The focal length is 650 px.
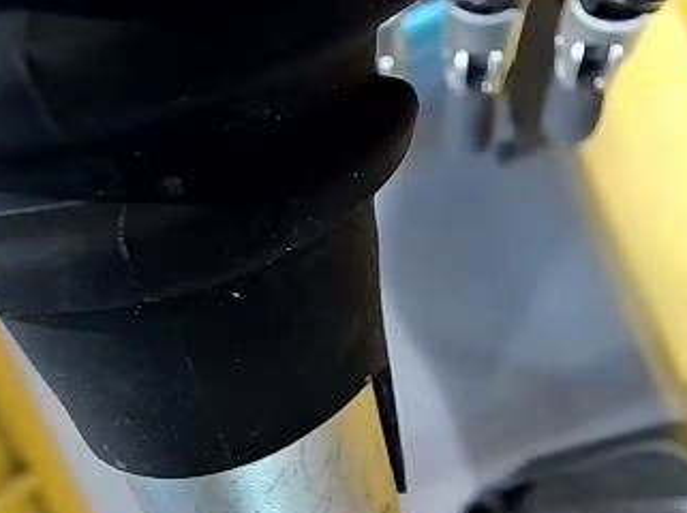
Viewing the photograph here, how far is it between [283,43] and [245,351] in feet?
0.118

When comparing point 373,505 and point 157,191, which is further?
point 373,505

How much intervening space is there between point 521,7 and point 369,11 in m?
0.111

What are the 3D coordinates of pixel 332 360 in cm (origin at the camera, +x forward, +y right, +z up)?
(8.1, -0.1, -1.3)

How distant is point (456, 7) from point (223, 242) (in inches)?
4.42

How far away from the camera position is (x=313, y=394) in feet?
0.271

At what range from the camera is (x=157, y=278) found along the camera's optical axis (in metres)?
0.062

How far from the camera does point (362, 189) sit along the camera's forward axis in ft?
0.221

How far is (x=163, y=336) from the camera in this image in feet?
0.238

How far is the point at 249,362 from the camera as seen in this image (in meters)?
0.076

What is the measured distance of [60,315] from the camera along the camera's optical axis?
2.72 inches

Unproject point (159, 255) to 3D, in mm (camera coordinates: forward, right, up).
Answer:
(61, -17, 0)

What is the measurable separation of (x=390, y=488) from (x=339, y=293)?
1.59 inches

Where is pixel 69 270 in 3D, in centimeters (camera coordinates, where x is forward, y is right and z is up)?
(6.3, -2.5, -0.1)

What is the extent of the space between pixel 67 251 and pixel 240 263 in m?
0.016

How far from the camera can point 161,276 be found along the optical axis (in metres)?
0.062

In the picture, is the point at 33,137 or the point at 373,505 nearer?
the point at 33,137

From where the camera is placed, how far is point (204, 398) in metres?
0.078

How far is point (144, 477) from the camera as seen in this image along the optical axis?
86 mm
